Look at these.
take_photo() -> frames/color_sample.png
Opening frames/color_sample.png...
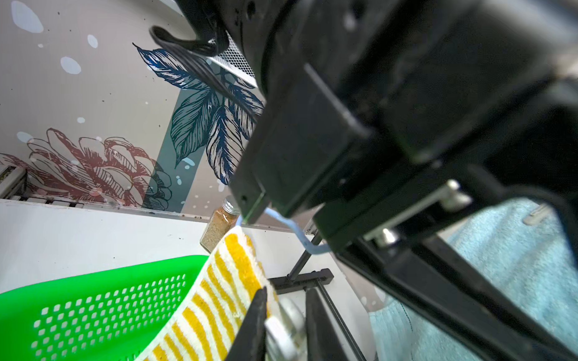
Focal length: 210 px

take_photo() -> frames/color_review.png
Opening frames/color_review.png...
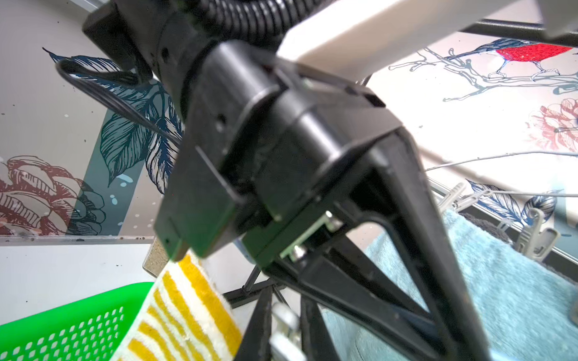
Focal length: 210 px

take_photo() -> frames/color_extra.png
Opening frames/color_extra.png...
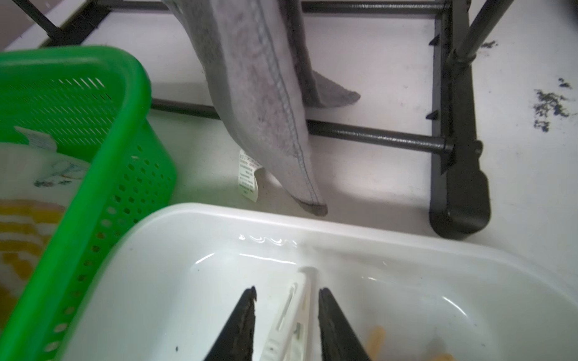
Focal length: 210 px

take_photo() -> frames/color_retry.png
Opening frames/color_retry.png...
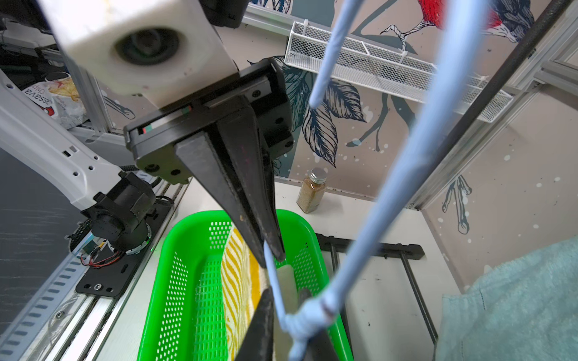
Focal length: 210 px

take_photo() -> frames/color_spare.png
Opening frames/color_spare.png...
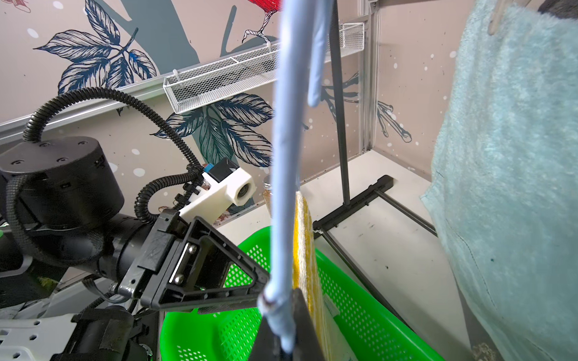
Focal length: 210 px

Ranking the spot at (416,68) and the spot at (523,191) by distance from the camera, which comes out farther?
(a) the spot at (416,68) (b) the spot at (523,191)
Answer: a
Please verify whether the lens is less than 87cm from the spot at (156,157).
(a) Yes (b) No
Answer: a
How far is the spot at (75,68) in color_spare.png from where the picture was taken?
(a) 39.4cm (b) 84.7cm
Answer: a
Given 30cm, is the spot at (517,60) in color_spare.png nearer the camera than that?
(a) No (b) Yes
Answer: b
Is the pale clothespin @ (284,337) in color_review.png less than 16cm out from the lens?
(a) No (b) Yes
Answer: b
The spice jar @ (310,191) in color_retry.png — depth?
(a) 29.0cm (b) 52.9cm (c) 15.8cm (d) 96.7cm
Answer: b
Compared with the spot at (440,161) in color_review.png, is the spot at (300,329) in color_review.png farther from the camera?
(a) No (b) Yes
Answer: a
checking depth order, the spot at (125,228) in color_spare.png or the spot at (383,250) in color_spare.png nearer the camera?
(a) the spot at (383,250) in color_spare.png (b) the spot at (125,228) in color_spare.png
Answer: b
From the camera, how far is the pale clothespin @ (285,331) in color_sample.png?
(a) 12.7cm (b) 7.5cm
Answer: b
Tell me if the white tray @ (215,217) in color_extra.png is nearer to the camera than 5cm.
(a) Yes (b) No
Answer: b
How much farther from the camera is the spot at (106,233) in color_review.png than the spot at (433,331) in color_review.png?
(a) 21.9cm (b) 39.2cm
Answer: b
